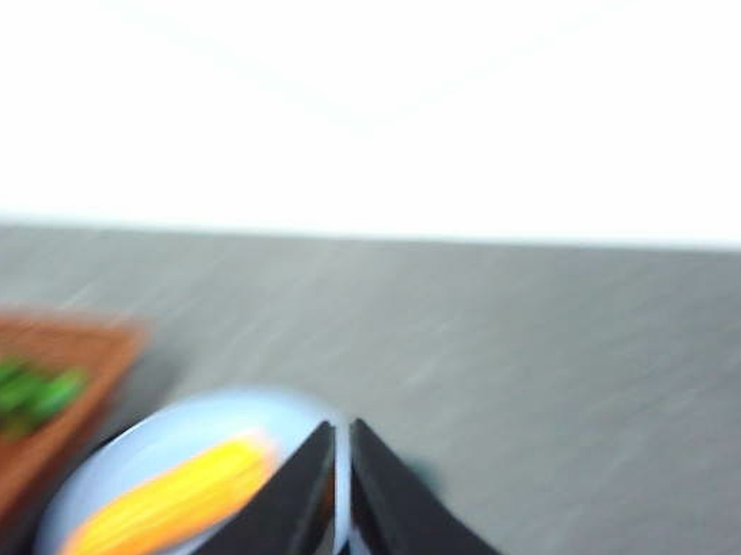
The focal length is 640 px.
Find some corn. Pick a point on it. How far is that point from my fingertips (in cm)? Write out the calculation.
Where the fingertips would meet: pixel (344, 438), depth: about 12.3 cm
Corn: pixel (163, 504), depth: about 40.7 cm
Ahead = object depth - fingertip depth = 40.7 - 12.3 = 28.4 cm
Right of the fingertips: about -11.1 cm
Down from the fingertips: about 10.9 cm
Distance = sqrt(ahead^2 + right^2 + down^2) = sqrt(28.4^2 + (-11.1)^2 + 10.9^2) = 32.4 cm
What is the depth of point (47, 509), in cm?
45.4
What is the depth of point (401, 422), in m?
0.52
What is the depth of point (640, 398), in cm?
52.7
